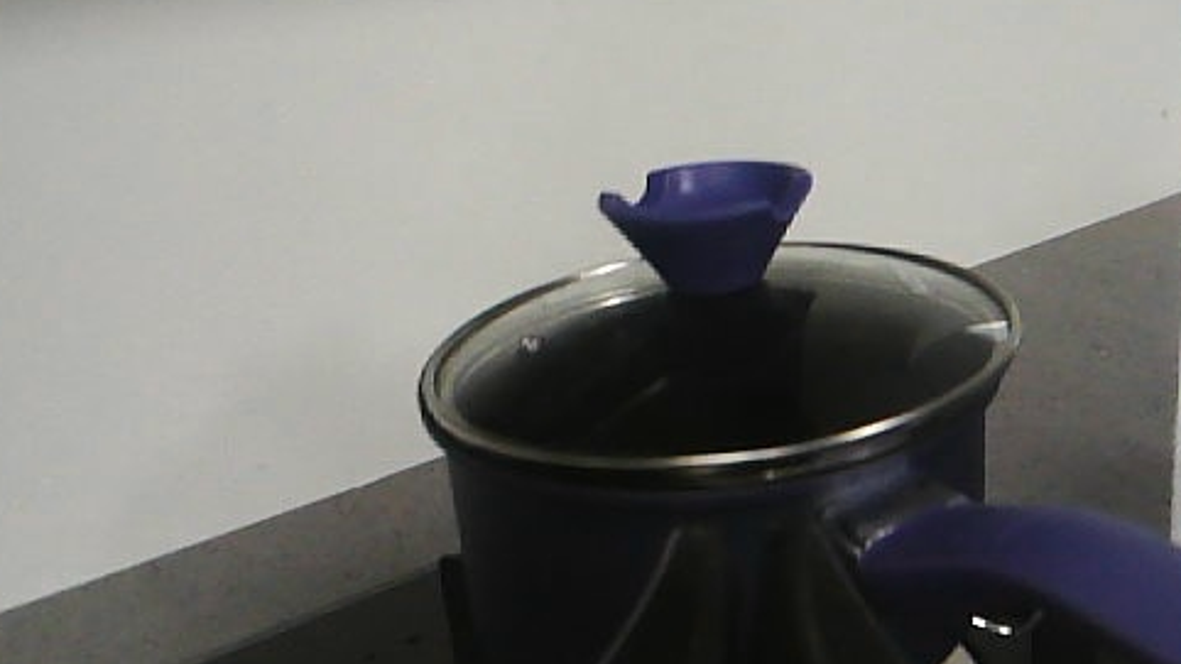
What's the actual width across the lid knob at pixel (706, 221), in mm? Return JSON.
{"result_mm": 46}

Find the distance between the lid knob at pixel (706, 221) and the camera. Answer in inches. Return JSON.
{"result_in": 12.2}

